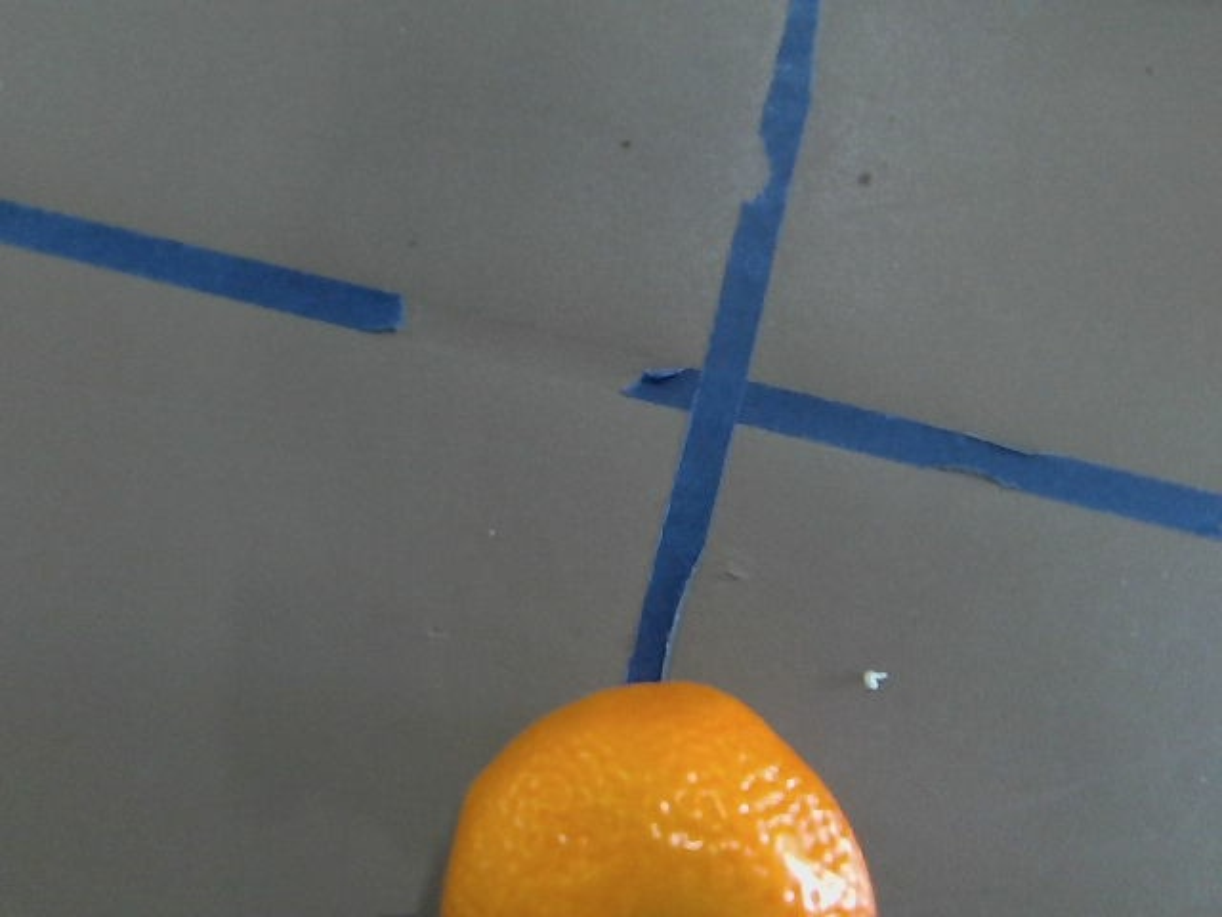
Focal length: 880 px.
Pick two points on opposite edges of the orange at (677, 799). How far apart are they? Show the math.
Physical span ≈ 6.3 cm
Edge pixels: (466, 799), (833, 799)
Span in the image = 833 - 466 = 367 px
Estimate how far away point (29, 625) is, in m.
0.18
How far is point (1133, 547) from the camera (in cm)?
19.0
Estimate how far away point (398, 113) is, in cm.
20.3
